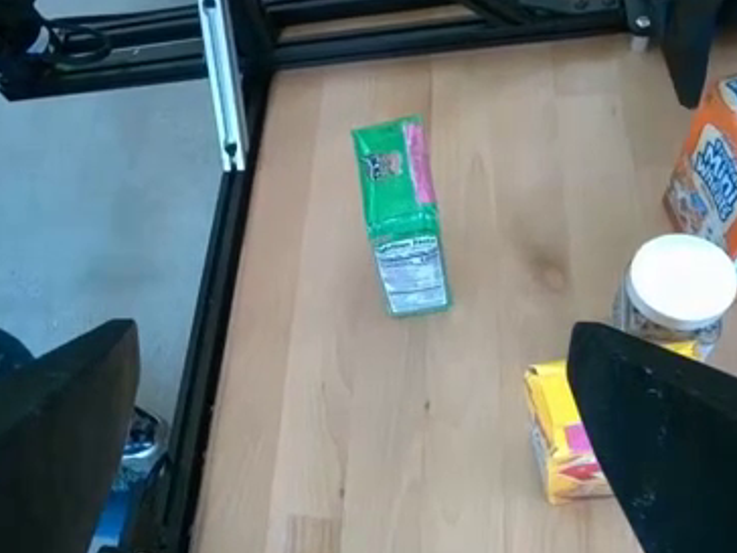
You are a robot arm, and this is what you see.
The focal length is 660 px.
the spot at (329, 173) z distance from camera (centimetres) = 52.3
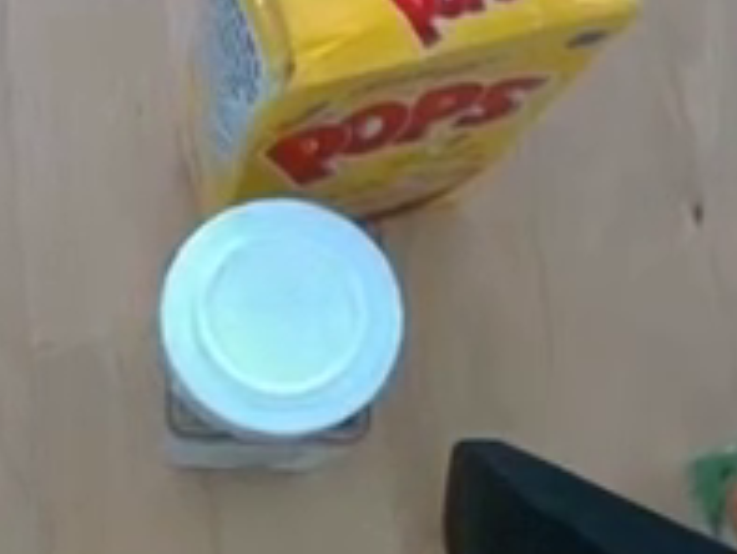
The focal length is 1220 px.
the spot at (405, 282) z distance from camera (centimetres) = 34.5
